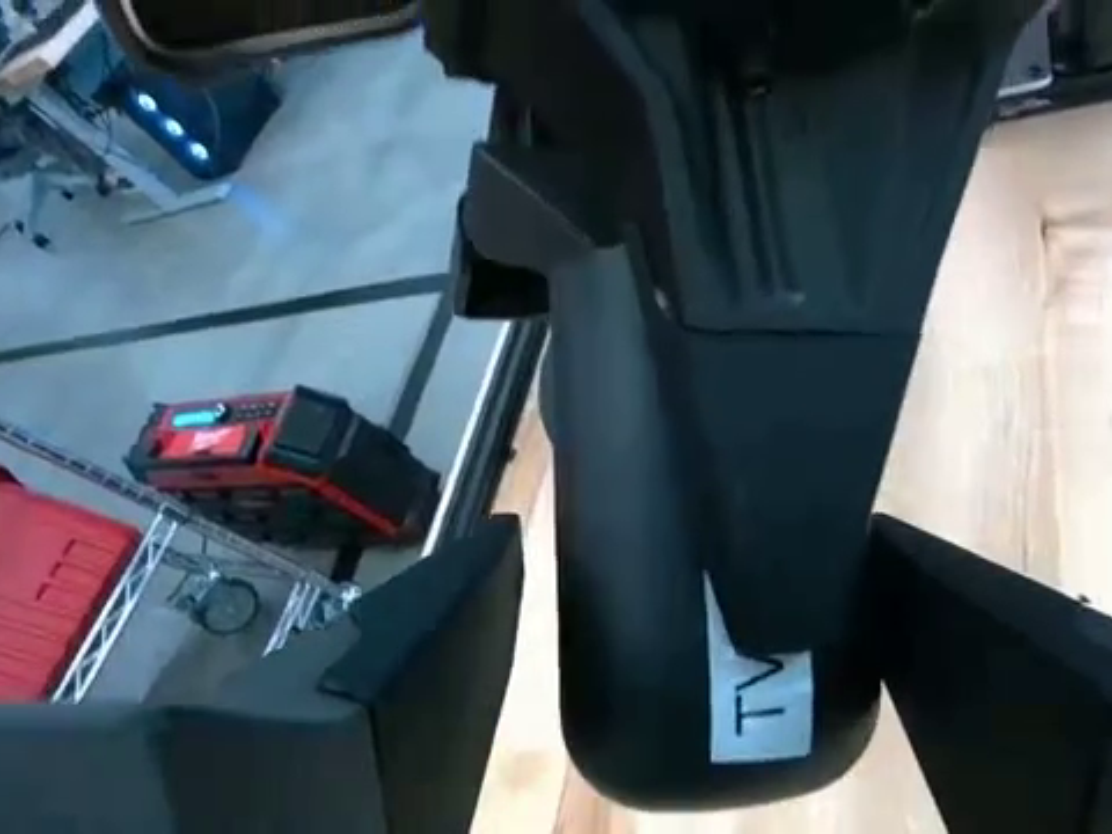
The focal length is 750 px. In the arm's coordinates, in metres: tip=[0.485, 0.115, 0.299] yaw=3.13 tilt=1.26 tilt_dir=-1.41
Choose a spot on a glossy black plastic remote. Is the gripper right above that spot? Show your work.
Glossy black plastic remote: pixel (635, 598)
Spot straight below the gripper: (696, 553)
Error right in the image ≈ -0.002 m
Error up in the image ≈ -0.017 m
Image right, in the arm's axes = (cos(yaw), sin(yaw)) = (cos(3.13), sin(3.13)) = (-1.000, 0.012)
Image up, in the arm's axes = (-sin(yaw), cos(yaw)) = (-0.012, -1.000)
Move = error right × image right + error up × image up = -0.002 × (-1.000, 0.012) + (-0.017) × (-0.012, -1.000) = (0.002, 0.017) m
New position = tip + move = (0.485, 0.115) + (0.002, 0.017) = (0.487, 0.132) m
Length of the move = √(0.002² + 0.017²) = 0.017 m
Lined up (within 0.02 m)? 0.017 < 0.02, so yes
